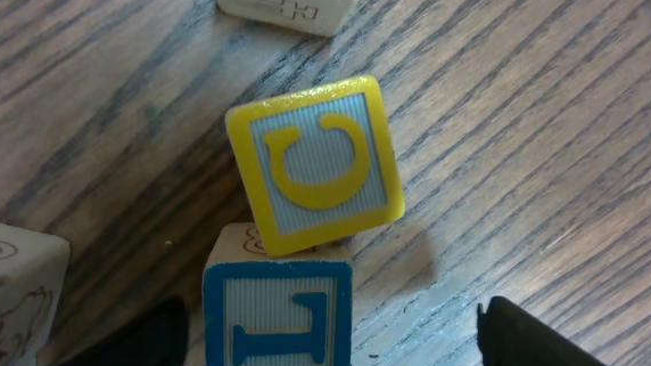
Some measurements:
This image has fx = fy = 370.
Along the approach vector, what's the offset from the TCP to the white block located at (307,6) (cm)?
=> 1.3cm more.
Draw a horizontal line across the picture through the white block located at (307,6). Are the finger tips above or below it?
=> In the picture, the finger tips are below the white block located at (307,6).
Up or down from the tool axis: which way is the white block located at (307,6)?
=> Move the gripper up.
